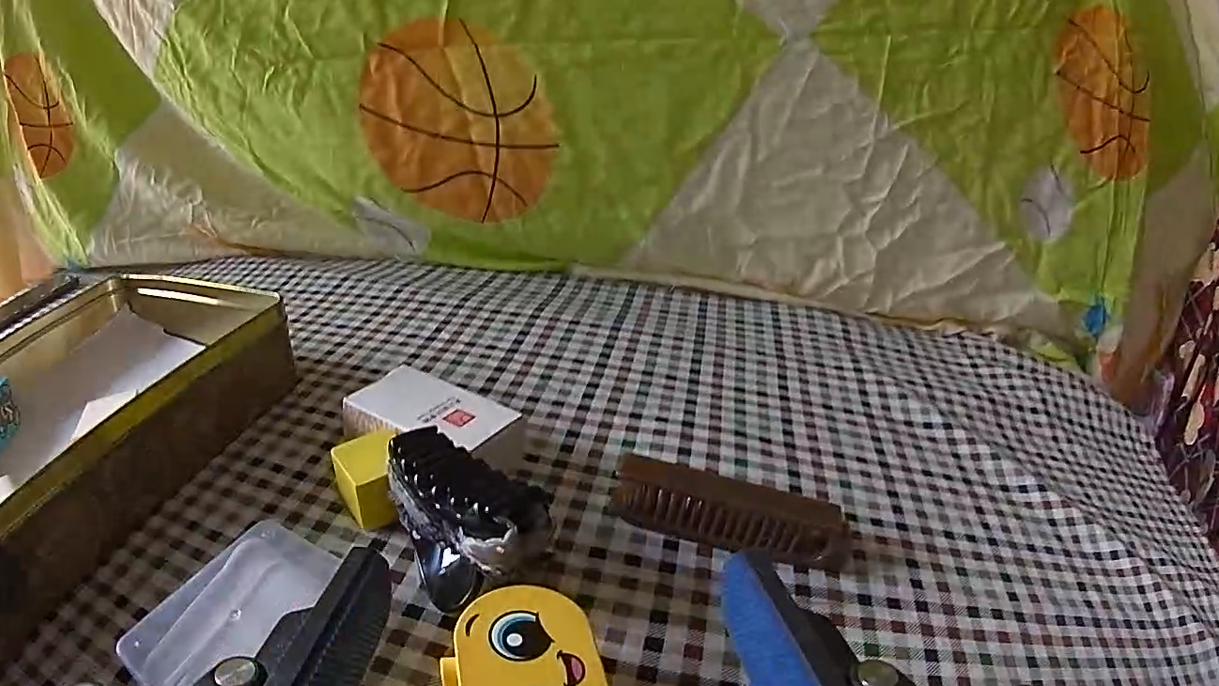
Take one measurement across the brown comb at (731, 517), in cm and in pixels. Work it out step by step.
True size ≈ 2.7 cm
Edges: (724, 548), (741, 480)
Apparent size = √((741 − 724)² + (548 − 480)²) = 70 px
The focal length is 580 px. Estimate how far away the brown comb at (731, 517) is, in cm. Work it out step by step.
Depth = focal length × true size / apparent size = 580 × 2.7 / 70 = 22.4 cm
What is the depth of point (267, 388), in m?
0.281
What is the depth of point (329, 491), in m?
0.235
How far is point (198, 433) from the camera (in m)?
0.236
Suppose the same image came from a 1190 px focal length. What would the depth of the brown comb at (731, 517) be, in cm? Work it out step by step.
Depth = focal length × true size / apparent size = 1190 × 2.7 / 70 = 45.9 cm
